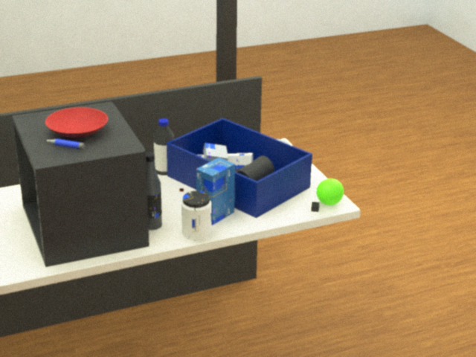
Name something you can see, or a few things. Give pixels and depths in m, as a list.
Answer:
- box [215,152]: 2.817 m
- bottle [161,146]: 2.840 m

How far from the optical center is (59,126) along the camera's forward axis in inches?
97.93

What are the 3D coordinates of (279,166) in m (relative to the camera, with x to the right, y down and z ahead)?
(0.133, -0.037, 2.886)

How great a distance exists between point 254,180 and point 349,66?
3.22 metres

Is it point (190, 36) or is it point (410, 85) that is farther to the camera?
point (190, 36)

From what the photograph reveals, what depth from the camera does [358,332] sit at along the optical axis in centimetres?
339.1

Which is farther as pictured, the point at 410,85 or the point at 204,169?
the point at 410,85

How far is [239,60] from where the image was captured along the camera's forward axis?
230.97 inches

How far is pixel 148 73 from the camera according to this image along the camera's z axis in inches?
222.53

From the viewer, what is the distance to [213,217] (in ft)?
8.58

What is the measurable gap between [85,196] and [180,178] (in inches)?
20.64

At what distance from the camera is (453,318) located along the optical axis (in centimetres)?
347.1

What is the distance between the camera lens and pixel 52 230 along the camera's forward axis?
7.804ft

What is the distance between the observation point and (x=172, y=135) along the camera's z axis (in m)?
2.85

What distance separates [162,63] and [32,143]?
3451mm

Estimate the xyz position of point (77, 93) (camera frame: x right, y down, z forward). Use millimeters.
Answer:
(-956, -508, 5357)

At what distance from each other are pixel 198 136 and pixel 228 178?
35.9cm

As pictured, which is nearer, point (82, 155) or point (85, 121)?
point (82, 155)
